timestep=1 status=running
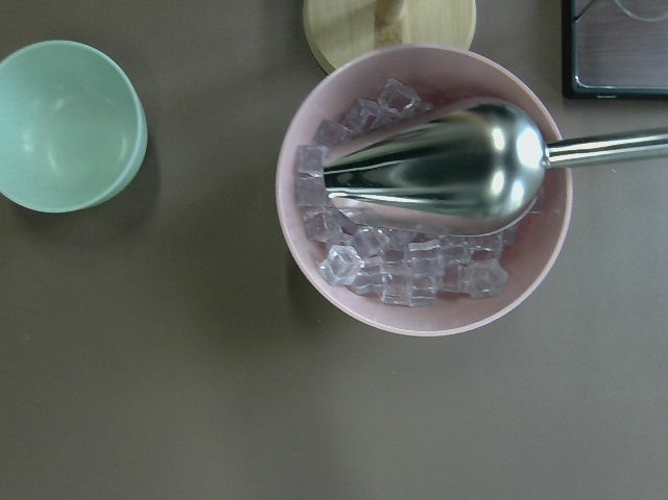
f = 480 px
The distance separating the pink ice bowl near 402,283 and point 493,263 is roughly seven centimetres.
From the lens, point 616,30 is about forty-two centimetres away.
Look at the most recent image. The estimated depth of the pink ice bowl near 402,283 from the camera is thirty-eight centimetres.
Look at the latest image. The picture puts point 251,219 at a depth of forty-three centimetres.
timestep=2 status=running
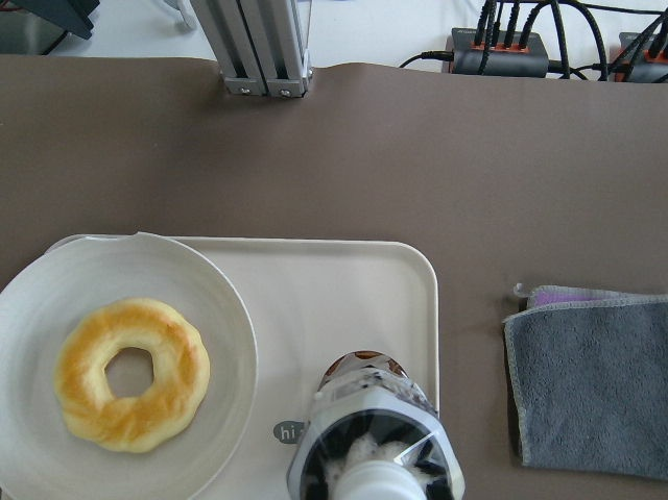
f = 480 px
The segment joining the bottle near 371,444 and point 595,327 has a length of twenty-six centimetres.
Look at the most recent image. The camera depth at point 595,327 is thirty-five centimetres.
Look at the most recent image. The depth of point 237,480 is thirty-five centimetres.
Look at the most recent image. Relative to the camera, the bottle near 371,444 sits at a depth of seventeen centimetres.
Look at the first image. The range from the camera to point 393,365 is forty-two centimetres.
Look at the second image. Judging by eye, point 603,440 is thirty-four centimetres from the camera.
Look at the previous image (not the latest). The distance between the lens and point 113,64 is thirty-seven centimetres.
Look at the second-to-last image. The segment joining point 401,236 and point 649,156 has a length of seventeen centimetres.
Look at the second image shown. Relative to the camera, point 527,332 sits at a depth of thirty-five centimetres.
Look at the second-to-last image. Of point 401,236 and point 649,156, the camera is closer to point 649,156.
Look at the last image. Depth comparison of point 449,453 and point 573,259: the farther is point 573,259.
